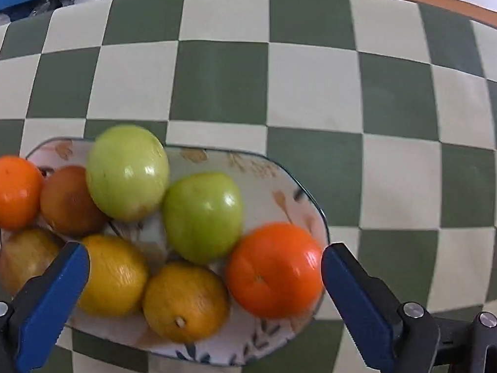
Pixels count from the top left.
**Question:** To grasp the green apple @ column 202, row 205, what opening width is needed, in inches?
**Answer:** 1.9 inches.

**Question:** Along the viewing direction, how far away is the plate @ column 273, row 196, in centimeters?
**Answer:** 20.5 centimeters.

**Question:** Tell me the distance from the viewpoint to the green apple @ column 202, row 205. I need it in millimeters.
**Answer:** 175 millimeters.

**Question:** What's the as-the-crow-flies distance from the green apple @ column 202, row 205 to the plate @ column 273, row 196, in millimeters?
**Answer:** 58 millimeters.

